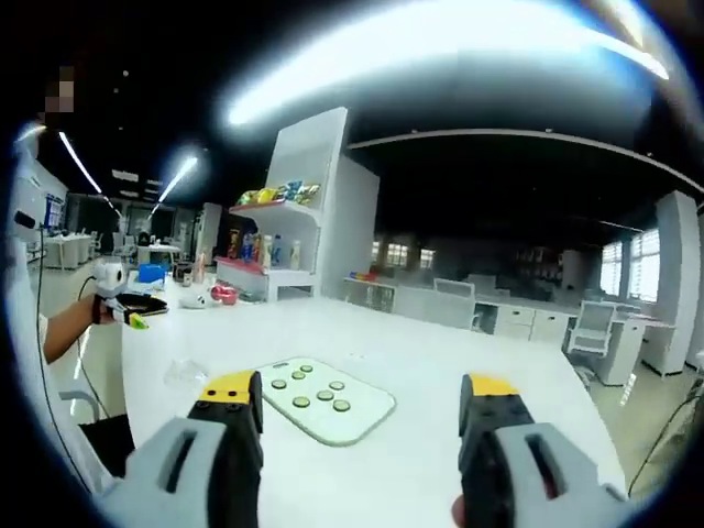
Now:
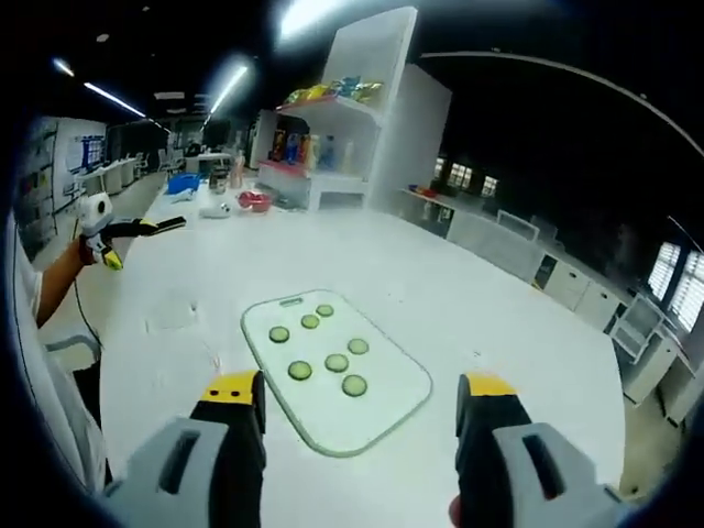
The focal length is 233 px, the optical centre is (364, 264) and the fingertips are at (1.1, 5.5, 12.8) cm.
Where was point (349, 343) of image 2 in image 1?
[330, 384]
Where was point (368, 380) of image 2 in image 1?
[350, 402]
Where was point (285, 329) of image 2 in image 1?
[282, 381]
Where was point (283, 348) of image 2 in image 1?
[284, 391]
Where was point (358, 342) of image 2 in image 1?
[336, 383]
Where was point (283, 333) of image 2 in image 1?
[281, 383]
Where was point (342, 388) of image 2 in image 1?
[333, 408]
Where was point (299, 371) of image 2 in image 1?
[301, 402]
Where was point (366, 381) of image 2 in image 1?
[349, 402]
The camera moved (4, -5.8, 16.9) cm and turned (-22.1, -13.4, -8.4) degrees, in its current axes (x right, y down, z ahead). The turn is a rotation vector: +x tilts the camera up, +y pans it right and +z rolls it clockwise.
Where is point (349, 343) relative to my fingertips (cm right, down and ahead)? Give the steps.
In image 1: (330, 384)
Lens distortion: too large to triangulate
Depth by eye ≈ 34.2 cm
Right of the camera ≈ -2.3 cm
Down from the camera ≈ 12.1 cm
From the fingertips = (right, down, depth) − fingertips = (-2.3, 12.1, 34.2) − (1.1, 5.5, 12.8) = (-3.4, 6.6, 21.4) cm
Between the fingers? no
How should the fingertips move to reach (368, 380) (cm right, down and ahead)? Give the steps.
In image 1: (350, 402)
Lens distortion: too large to triangulate
Depth by eye ≈ 28.8 cm
Right of the camera ≈ 0.5 cm
Down from the camera ≈ 15.8 cm
From the fingertips = (right, down, depth) − fingertips = (0.5, 15.8, 28.8) − (1.1, 5.5, 12.8) = (-0.6, 10.3, 16.0) cm
Between the fingers? no
